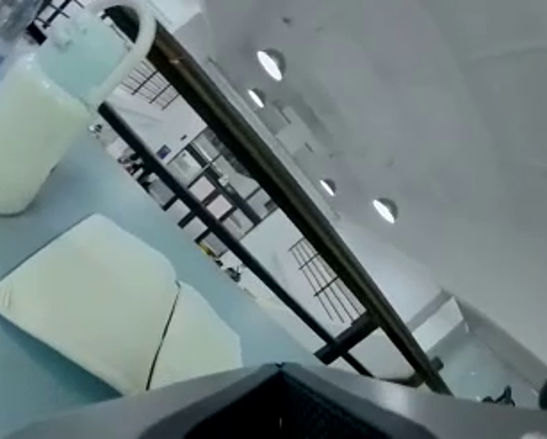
farther item, point (91, 184) vs point (161, 150): point (161, 150)
point (514, 200) depth from viewpoint (m): 3.2
closer one (point (239, 188), point (440, 54)): point (440, 54)
